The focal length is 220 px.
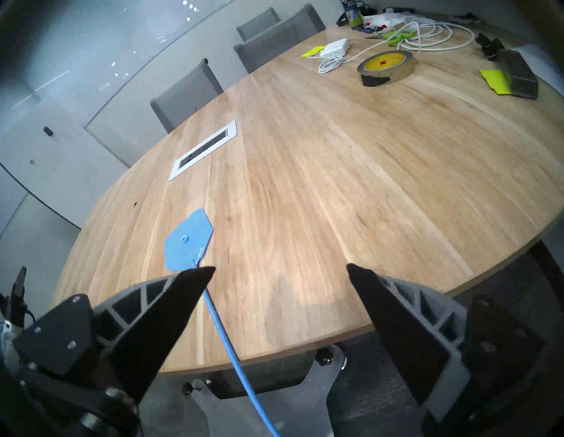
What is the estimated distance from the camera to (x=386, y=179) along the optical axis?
249 millimetres

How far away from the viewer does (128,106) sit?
2.378 m

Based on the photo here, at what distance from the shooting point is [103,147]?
2.492 metres

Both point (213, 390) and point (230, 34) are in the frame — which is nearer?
point (213, 390)

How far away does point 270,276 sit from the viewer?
249 mm

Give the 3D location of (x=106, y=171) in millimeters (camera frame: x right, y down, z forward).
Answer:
(-2160, -516, 2409)

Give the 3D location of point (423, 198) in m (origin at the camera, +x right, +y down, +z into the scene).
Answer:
(0.152, -0.016, 0.212)

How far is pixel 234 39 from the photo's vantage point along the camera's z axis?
2.155 metres

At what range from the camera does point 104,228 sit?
2.335 feet

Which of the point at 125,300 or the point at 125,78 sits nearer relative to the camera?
the point at 125,300

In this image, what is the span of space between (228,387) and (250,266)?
3.268 feet

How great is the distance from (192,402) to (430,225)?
135.6cm

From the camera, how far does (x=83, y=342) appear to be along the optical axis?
0.141 feet

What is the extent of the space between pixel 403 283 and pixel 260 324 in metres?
0.178

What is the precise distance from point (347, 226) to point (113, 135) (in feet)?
11.287

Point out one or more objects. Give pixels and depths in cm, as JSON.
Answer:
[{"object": "blue fly swatter", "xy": [188, 241], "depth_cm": 37.0}]

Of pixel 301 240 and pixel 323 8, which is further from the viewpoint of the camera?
pixel 323 8

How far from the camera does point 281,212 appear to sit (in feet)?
1.001
